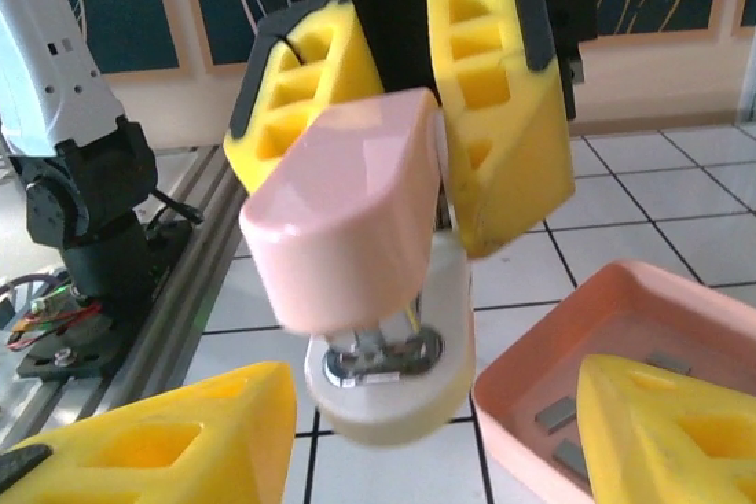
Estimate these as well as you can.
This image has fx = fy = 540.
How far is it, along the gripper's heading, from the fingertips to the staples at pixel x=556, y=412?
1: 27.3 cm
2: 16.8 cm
2

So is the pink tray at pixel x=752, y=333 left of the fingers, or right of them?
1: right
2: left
1

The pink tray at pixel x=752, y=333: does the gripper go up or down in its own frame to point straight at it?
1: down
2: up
1

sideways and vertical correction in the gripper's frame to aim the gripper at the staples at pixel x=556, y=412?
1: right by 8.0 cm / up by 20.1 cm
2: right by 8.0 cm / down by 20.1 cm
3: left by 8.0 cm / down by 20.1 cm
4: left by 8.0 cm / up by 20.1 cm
2

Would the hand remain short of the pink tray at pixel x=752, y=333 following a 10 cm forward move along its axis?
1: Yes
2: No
1

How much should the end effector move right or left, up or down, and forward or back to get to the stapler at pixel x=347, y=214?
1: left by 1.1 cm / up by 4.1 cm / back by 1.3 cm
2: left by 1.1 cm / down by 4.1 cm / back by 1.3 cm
1

